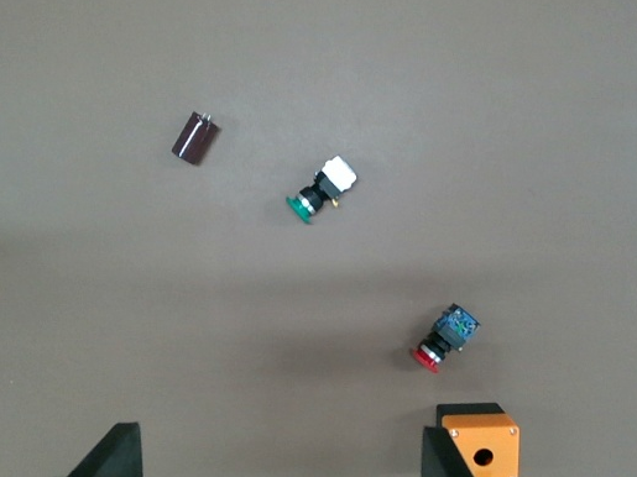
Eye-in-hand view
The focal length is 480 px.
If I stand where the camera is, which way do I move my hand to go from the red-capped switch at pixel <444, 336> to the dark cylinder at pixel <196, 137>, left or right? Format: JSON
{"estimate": "left"}
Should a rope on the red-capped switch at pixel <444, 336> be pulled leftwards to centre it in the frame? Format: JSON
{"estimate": "yes"}
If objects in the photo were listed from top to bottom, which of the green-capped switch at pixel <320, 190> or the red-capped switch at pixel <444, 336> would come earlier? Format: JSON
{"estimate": "the green-capped switch"}
